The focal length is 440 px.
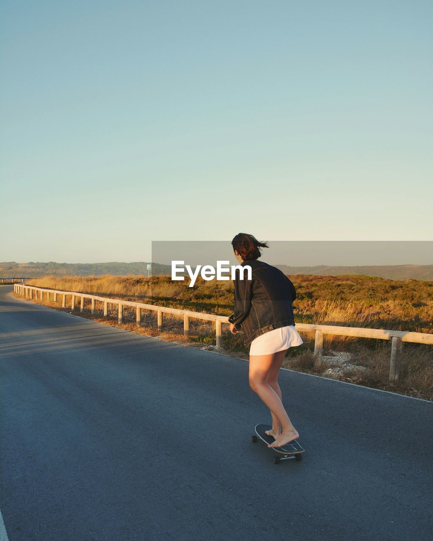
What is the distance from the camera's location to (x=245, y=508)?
10.6 feet

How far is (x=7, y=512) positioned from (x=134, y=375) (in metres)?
4.26

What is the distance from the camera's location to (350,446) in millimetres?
4406

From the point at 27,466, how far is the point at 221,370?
4268 mm

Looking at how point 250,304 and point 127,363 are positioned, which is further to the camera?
point 127,363

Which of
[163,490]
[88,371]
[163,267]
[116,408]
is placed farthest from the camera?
[163,267]

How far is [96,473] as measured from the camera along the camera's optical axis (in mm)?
3816

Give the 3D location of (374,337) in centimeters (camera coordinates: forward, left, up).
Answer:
(734, -264, -112)

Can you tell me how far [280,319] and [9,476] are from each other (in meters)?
2.75

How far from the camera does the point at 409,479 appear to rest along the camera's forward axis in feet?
12.2

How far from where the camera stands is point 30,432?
4.81 m

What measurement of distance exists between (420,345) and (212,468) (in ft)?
24.3

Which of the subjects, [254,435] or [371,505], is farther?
[254,435]

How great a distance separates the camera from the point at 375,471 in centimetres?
387

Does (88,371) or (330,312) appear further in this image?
(330,312)

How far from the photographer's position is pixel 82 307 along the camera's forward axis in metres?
19.4

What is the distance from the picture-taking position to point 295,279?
39688 millimetres

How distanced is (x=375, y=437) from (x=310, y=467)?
109cm

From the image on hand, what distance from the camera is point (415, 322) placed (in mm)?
12594

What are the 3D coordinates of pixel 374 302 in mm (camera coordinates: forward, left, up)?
(17984, -6478, -1309)

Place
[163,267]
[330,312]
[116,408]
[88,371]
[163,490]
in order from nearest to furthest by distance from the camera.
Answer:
1. [163,490]
2. [116,408]
3. [88,371]
4. [330,312]
5. [163,267]

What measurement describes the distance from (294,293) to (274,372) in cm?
83

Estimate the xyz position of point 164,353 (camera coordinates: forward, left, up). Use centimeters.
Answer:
(955, 114, -181)
